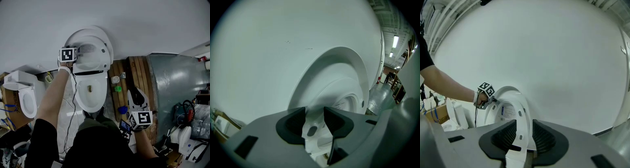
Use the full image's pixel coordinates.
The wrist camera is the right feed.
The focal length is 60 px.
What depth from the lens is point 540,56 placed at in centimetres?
49.2

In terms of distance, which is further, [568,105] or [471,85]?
[471,85]

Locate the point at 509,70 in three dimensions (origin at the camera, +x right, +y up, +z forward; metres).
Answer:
(-0.137, 0.119, 0.542)

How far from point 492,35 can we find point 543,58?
0.612 m

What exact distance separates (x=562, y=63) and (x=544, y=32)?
0.322m

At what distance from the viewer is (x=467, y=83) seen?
661 mm

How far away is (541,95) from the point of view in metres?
0.517

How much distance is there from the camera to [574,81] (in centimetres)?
45.9

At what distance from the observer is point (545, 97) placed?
51.4cm

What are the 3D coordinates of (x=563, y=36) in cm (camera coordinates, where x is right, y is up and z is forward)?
(34.2, 42.8, 43.7)

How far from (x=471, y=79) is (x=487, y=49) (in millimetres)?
422

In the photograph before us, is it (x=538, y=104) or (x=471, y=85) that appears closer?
(x=538, y=104)

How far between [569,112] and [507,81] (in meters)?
0.664

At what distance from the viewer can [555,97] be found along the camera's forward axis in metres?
0.500

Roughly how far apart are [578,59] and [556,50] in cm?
21.3

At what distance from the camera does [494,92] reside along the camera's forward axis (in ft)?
1.240

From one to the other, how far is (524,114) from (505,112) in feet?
0.574

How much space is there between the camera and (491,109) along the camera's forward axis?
52.0 cm

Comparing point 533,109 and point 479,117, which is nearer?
point 533,109

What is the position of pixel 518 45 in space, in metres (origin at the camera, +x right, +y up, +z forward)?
(-0.055, 0.351, 0.511)

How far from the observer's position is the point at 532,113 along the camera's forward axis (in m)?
0.545
